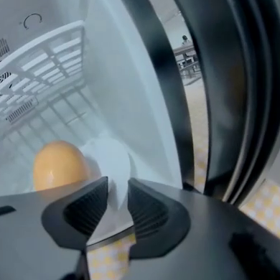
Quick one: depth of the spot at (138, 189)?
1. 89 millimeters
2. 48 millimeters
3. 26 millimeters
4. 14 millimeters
1
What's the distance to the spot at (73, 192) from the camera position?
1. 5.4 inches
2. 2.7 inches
2
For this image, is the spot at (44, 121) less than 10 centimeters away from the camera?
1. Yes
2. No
2
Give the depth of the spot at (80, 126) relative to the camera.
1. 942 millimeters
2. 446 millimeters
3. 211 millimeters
3
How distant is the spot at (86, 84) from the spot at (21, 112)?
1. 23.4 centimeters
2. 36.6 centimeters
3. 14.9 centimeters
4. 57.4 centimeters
3
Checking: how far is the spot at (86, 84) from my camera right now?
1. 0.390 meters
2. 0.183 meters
2
